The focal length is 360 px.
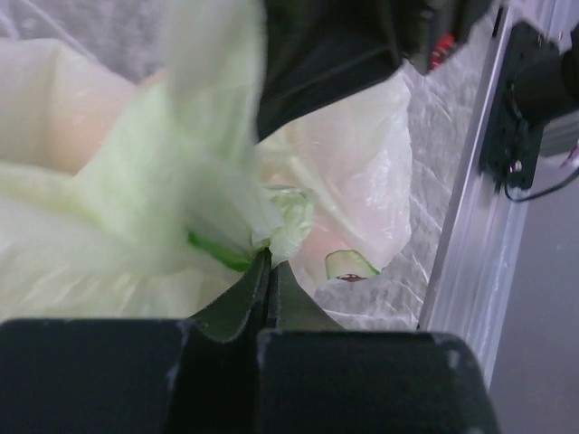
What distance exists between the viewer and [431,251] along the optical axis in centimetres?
34.6

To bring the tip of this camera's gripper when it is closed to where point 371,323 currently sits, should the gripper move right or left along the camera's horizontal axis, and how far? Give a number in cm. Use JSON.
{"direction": "right", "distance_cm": 8.0}

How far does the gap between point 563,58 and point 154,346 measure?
450mm

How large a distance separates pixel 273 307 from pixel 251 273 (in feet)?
0.101

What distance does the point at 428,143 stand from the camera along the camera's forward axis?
359mm

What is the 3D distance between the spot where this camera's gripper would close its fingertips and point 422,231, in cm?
23.8

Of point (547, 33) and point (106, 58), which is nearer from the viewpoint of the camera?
point (106, 58)

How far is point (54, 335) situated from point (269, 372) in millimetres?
21

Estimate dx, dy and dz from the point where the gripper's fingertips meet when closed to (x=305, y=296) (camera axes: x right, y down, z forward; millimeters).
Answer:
(11, 3, -52)

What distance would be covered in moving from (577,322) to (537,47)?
323 mm

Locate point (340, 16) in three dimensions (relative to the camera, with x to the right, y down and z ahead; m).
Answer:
(0.017, -0.066, 0.115)

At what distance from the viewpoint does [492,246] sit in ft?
1.218

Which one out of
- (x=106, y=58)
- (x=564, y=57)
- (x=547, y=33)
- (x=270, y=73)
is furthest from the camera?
(x=547, y=33)

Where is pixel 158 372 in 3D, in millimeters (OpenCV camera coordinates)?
(-12, 14, 31)

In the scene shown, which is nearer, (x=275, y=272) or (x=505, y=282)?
(x=275, y=272)

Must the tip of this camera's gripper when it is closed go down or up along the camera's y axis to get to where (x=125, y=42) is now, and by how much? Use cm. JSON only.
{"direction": "up", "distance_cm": 15.6}

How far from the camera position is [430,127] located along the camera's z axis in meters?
0.361

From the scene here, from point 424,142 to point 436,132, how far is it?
0.065ft

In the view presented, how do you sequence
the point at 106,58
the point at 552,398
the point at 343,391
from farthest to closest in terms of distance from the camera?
the point at 552,398
the point at 106,58
the point at 343,391

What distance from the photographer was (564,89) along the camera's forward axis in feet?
1.114

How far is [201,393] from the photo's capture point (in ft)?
0.144

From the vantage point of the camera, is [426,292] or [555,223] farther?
[555,223]

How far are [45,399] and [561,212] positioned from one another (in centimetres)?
51.2

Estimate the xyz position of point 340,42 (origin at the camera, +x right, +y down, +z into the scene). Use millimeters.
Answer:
(18, -59, 118)

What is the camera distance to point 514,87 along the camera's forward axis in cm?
38.4

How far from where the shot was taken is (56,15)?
259 mm

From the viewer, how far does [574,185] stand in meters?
0.423
